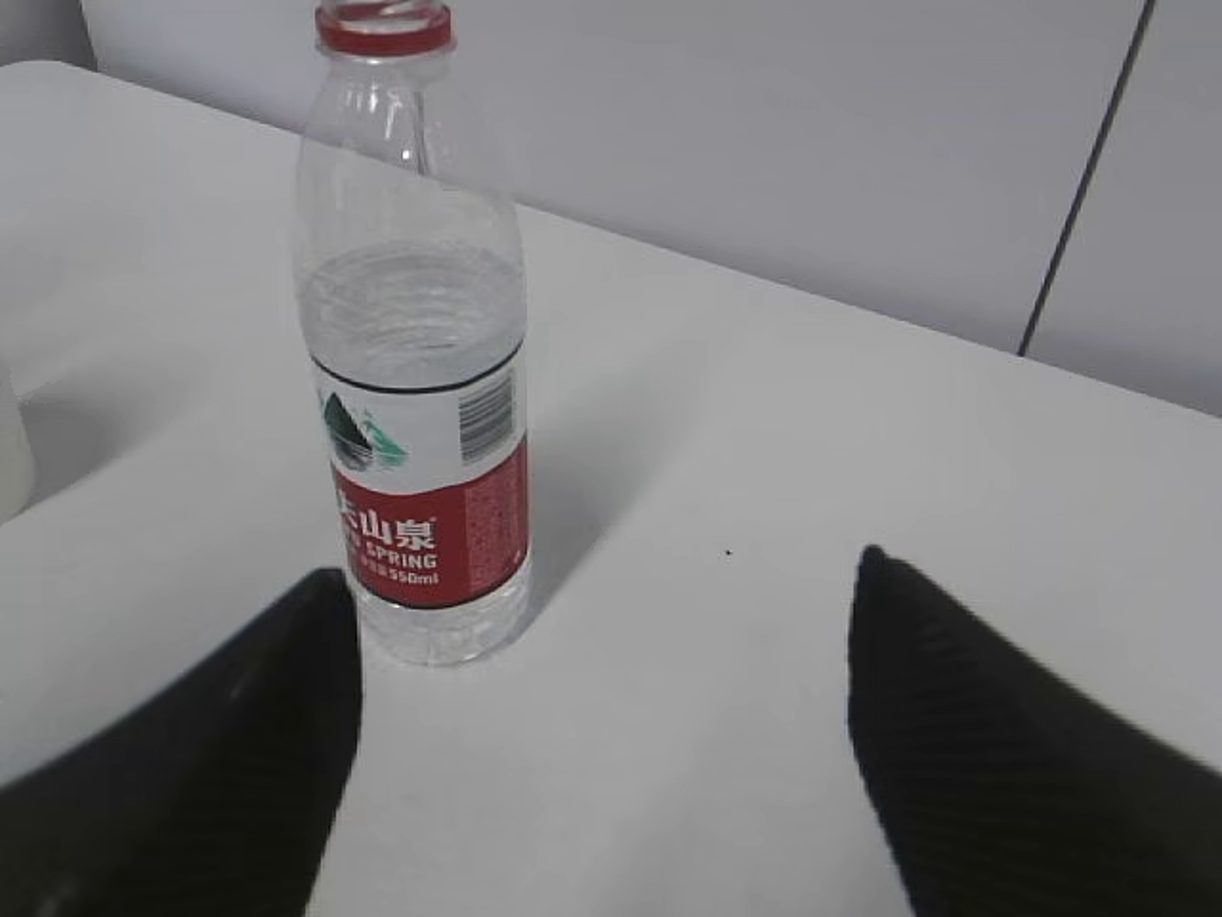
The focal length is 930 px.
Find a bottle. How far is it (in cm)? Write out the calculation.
Position in the image: (409, 277)
Edges: (303, 334), (523, 329)
Apparent size = √((523 - 303)² + (334 - 329)²) = 220 px
Physical size ≈ 5.8 cm
Depth = focal length · physical size / apparent size = 930 · 5.8 / 220 = 24.5 cm
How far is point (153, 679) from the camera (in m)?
0.316
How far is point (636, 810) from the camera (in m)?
0.286
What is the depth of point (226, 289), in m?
0.518
